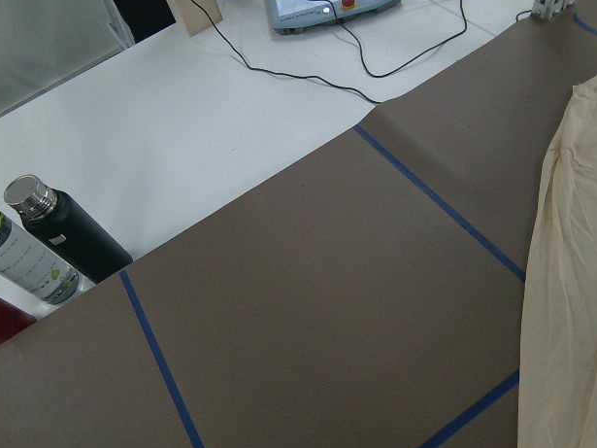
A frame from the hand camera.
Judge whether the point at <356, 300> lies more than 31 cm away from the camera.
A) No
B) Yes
B)

